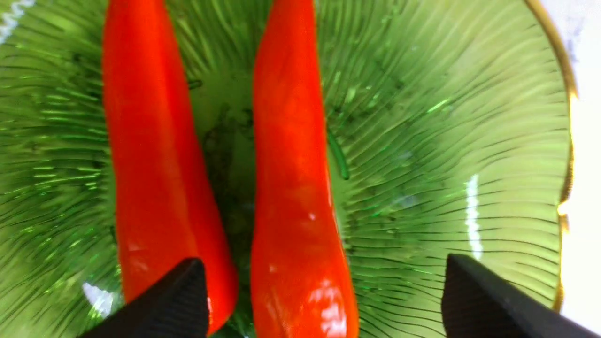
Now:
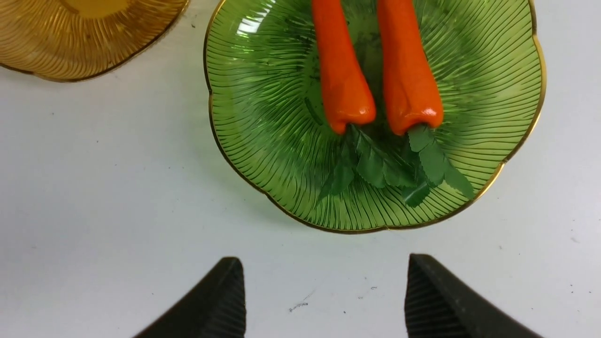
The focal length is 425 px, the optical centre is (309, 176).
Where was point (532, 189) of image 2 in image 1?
out of view
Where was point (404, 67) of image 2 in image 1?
[297, 238]
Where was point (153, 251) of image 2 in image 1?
out of view
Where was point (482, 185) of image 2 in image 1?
out of view
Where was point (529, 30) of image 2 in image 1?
[553, 185]
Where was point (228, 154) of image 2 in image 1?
out of view
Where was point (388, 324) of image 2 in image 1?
out of view
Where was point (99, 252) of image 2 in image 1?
out of view
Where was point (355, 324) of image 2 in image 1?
out of view
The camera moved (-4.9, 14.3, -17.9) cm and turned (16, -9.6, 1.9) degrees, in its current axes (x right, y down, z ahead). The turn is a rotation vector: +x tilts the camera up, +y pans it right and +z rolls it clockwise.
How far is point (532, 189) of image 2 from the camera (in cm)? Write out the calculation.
Match in image 1: out of view, so can't triangulate
Depth: about 33.2 cm
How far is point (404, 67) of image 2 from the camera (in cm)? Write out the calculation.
Match in image 1: (297, 238)
Lens distortion: small
With the camera's turn undone = (297, 238) rotated by (-16, 9.6, -1.9) degrees = (376, 369)
Parallax in y = 369 - 67 = 302 px
Pixels from centre = 369 - 176 = 193 px
Depth = (focal length * move down - pixels from centre * move ahead) / parallax = (425 * 14.3 - 193 * (-17.9)) / 302 = (6077.5 - (-3454.7)) / 302 = 9532.2 / 302 = 31.6 cm
